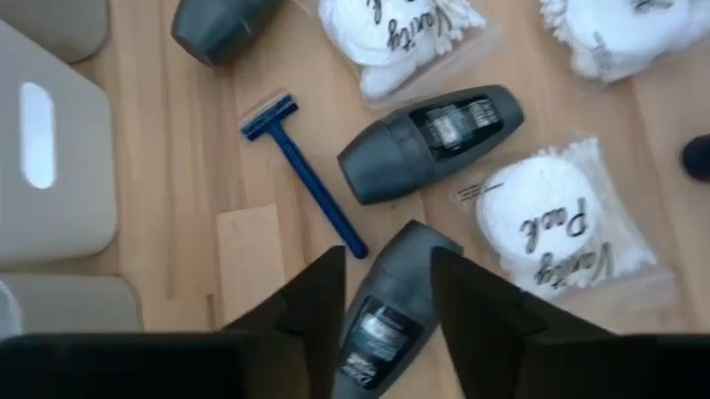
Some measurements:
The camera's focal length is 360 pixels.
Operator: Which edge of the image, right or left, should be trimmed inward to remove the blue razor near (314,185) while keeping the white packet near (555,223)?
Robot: left
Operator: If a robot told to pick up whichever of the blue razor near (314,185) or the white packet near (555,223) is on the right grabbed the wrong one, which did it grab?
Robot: the blue razor
